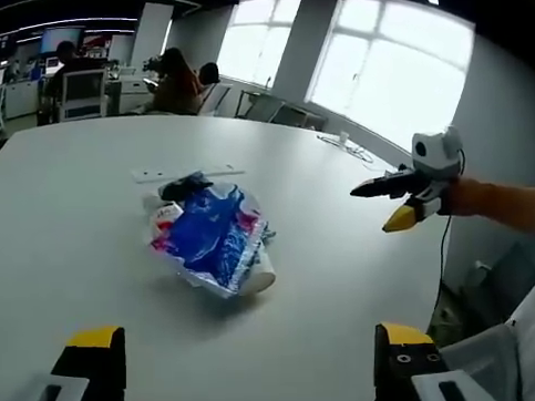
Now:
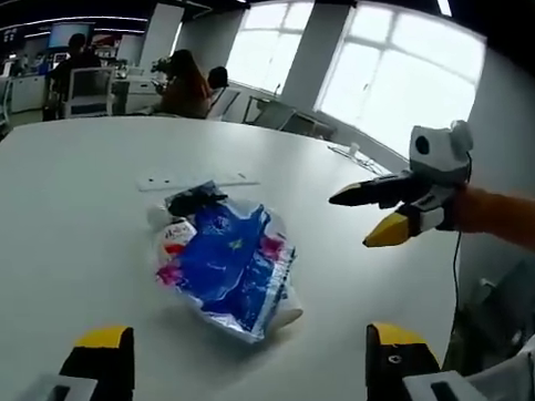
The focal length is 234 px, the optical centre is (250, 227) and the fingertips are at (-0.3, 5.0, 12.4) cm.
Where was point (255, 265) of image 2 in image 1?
[231, 234]
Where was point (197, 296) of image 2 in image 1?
[180, 256]
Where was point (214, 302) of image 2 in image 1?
[193, 260]
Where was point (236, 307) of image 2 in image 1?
[213, 267]
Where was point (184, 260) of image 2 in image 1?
[172, 232]
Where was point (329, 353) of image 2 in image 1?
[304, 316]
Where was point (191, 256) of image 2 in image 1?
[178, 229]
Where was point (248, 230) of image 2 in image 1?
[225, 207]
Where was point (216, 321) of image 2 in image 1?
[195, 277]
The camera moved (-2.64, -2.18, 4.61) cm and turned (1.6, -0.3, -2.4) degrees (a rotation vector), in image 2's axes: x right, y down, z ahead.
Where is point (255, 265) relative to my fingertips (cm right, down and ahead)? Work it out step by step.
Same point in image 1: (231, 234)
Lens distortion: small
Corrected for the turn = (231, 234) rotated by (-1.6, 0.3, 2.4) degrees = (232, 240)
Disparity in y = 240 − 265 = -25 px
Pixels from centre = 240 − 227 = 13 px
Depth = (focal length × move down − pixels from centre × move ahead) / disparity = (234 × (-2.18) − 13 × 4.61) / (-25) = (-510.12 − 59.93) / (-25) = -570.05 / (-25) = 22.8 cm
Right of the camera = (x − centre x) × depth / focal length = (255 − 250) × 22.8 / 234 = 0.5 cm
Down from the camera = (y − centre y) × depth / focal length = (265 − 227) × 22.8 / 234 = 3.7 cm
From the fingertips = (right, down, depth) − fingertips = (0.5, 3.7, 22.8) − (-0.3, 5.0, 12.4) = (0.8, -1.3, 10.4) cm
Between the fingers? no
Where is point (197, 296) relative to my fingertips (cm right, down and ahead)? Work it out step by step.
Same point in image 1: (180, 256)
Lens distortion: small
Corrected for the turn = (180, 256) rotated by (-1.6, 0.3, 2.4) degrees = (180, 260)
Disparity in y = 260 − 296 = -36 px
Pixels from centre = 260 − 227 = 33 px
Depth = (focal length × move down − pixels from centre × move ahead) / disparity = (234 × (-2.18) − 33 × 4.61) / (-36) = (-510.12 − 152.13) / (-36) = -662.25 / (-36) = 18.4 cm
Right of the camera ≈ -4.3 cm
Down from the camera ≈ 5.7 cm
From the fingertips = (right, down, depth) − fingertips = (-4.3, 5.7, 18.4) − (-0.3, 5.0, 12.4) = (-4.0, 0.7, 6.0) cm
Between the fingers? no
